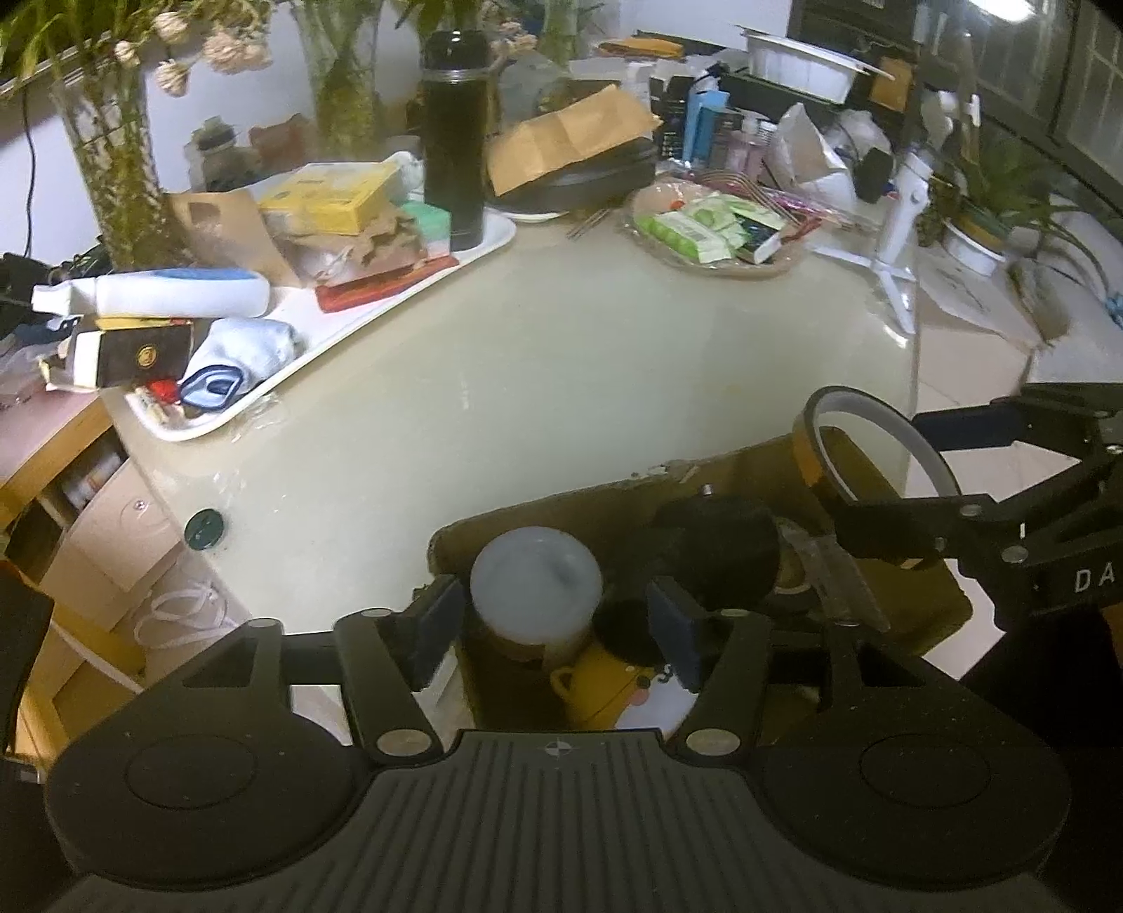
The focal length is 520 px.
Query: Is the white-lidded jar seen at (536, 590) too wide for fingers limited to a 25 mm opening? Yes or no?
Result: yes
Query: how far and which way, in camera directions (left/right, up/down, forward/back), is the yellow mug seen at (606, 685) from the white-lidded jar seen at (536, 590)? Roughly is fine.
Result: right: 28 mm, down: 38 mm, back: 9 mm
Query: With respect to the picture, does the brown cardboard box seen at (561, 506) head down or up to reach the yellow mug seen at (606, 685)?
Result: down
